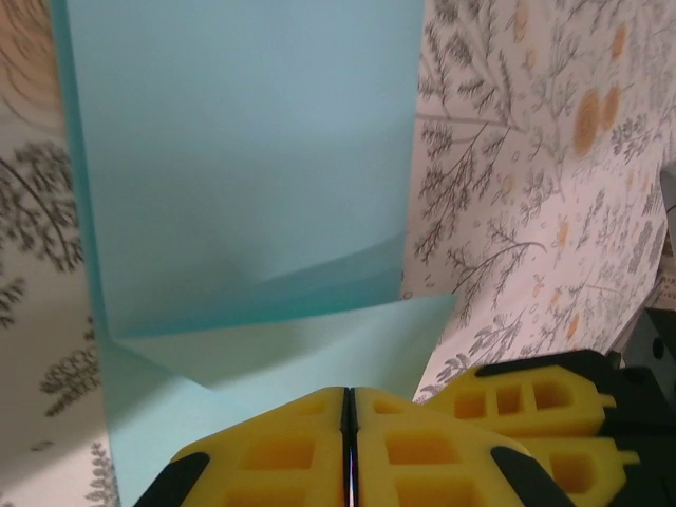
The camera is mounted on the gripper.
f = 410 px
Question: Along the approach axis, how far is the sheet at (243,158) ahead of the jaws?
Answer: 2.8 cm

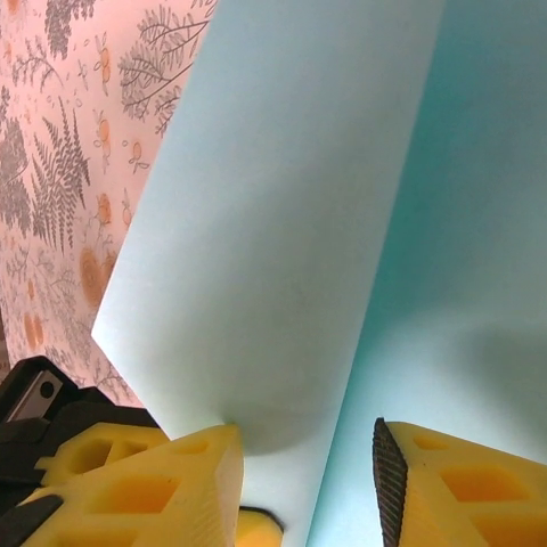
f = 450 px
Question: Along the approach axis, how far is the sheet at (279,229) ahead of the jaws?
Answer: 1.6 cm

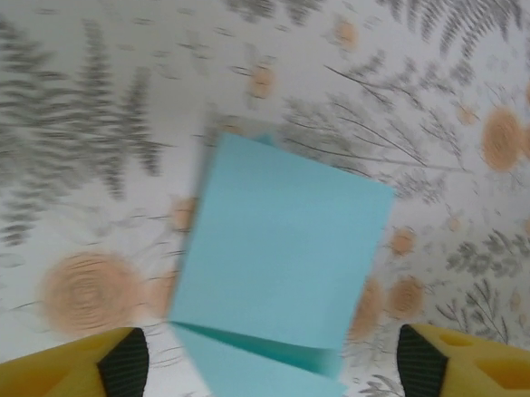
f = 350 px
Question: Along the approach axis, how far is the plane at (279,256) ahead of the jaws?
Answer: 8.1 cm

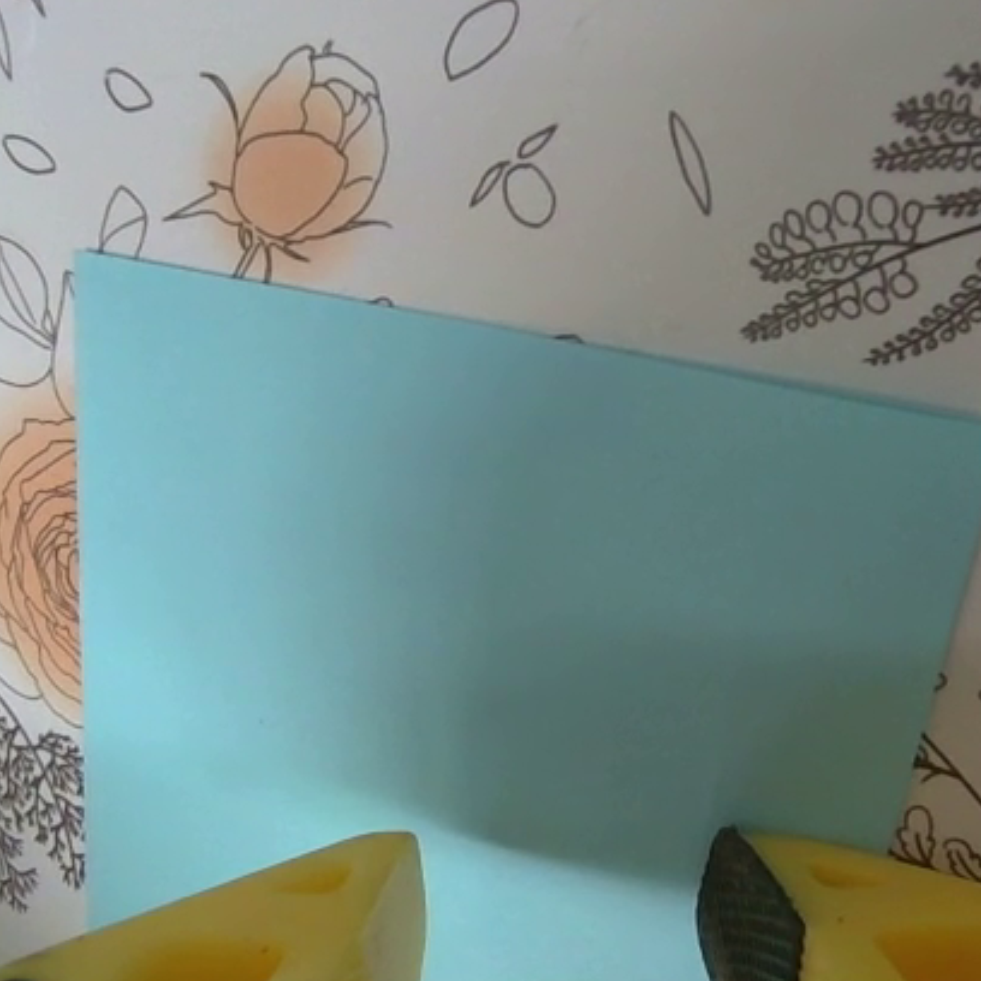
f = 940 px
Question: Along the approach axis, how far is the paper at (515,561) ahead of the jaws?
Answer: 1.1 cm

